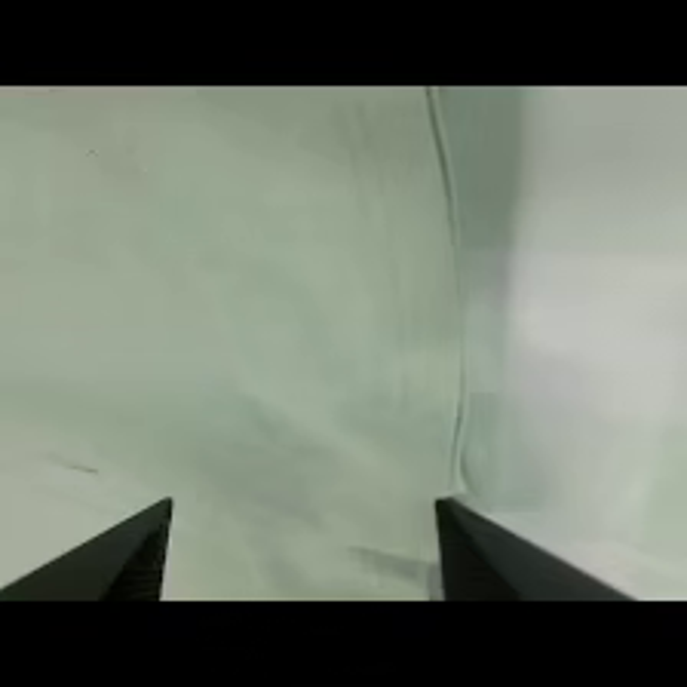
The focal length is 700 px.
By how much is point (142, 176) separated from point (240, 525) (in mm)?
138

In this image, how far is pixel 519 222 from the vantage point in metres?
0.175

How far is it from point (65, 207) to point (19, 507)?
172mm

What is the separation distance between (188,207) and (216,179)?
0.015 meters

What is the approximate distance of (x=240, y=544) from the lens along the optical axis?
284 mm

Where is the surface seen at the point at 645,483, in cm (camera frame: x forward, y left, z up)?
(19.3, -9.5, -2.8)

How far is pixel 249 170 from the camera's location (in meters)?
0.202

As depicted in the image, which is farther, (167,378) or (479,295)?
(167,378)

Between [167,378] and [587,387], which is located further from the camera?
[167,378]

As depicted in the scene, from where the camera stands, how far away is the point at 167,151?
0.212 m

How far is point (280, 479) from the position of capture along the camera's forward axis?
0.257 metres

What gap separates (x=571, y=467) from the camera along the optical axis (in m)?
0.201

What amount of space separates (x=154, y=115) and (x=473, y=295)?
107 millimetres

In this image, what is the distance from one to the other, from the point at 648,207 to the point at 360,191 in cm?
7.0

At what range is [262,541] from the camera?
0.278 metres

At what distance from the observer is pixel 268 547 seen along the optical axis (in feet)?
0.910

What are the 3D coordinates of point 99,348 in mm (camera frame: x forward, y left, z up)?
(269, 76, 13)

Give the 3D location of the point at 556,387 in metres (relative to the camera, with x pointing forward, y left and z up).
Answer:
(0.191, -0.070, -0.002)

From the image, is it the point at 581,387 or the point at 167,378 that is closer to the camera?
the point at 581,387

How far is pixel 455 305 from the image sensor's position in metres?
0.194

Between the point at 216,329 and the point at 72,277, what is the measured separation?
0.062 meters
